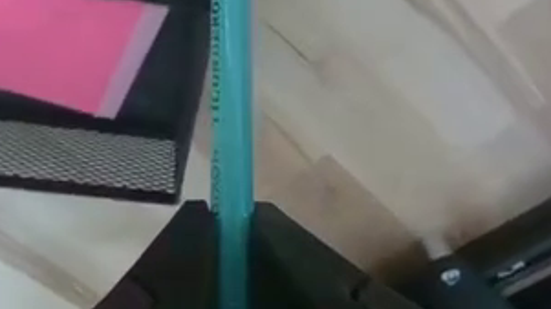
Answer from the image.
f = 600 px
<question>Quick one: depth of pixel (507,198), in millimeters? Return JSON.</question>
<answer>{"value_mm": 325}</answer>
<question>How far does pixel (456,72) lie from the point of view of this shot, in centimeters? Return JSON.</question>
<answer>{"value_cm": 27.5}</answer>
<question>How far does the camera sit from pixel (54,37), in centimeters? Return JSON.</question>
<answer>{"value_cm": 21.5}</answer>
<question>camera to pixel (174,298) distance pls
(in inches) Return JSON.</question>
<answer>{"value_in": 2.7}</answer>
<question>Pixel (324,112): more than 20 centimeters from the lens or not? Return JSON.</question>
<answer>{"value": true}</answer>
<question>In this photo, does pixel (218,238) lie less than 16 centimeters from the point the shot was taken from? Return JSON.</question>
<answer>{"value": true}</answer>
